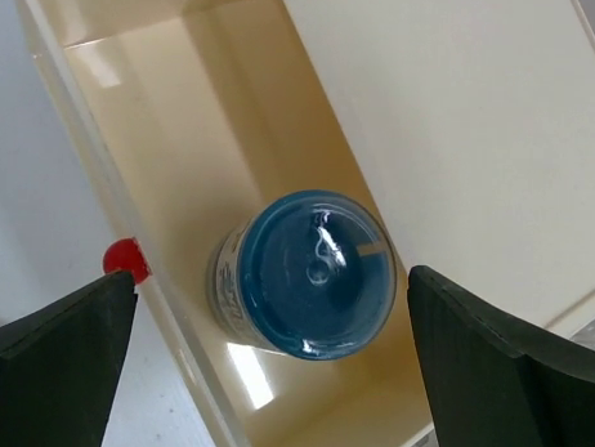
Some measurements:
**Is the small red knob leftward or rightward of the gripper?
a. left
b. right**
a.

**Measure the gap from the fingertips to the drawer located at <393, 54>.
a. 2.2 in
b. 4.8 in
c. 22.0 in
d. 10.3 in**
b.

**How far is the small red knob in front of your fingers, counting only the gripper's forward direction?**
1.3 in

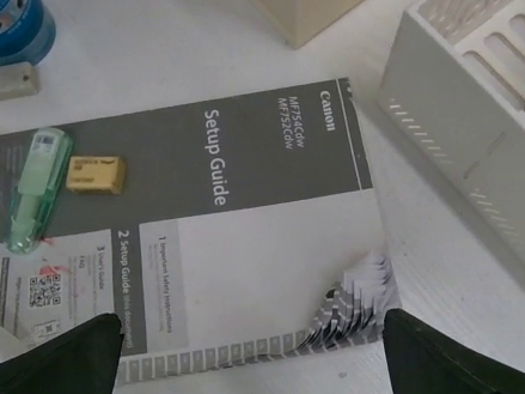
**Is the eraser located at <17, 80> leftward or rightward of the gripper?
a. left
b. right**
a.

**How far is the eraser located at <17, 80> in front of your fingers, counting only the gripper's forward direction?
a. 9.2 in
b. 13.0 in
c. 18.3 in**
a.

